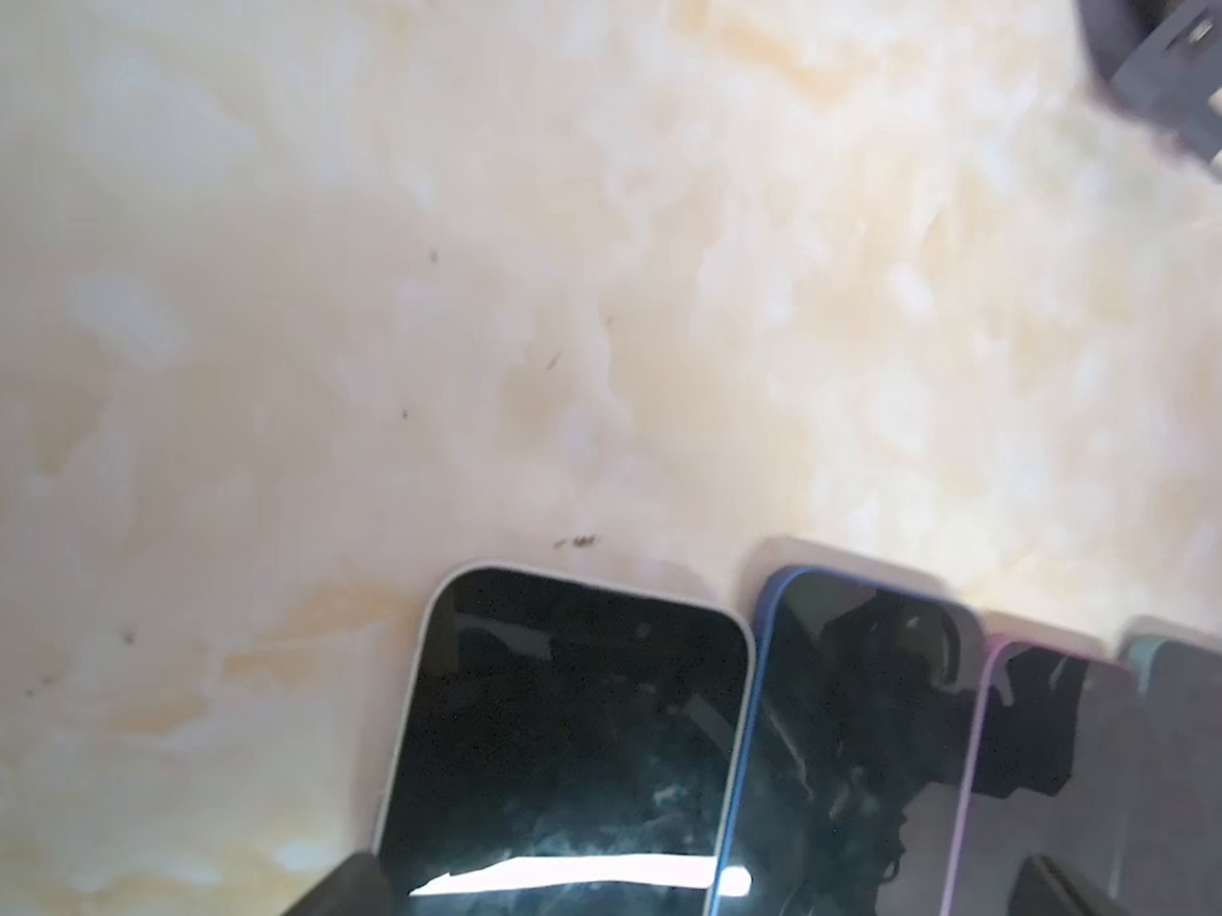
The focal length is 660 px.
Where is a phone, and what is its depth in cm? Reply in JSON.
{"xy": [557, 797], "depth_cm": 13.5}
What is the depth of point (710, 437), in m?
0.16
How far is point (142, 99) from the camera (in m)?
0.11
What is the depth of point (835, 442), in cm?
17.3
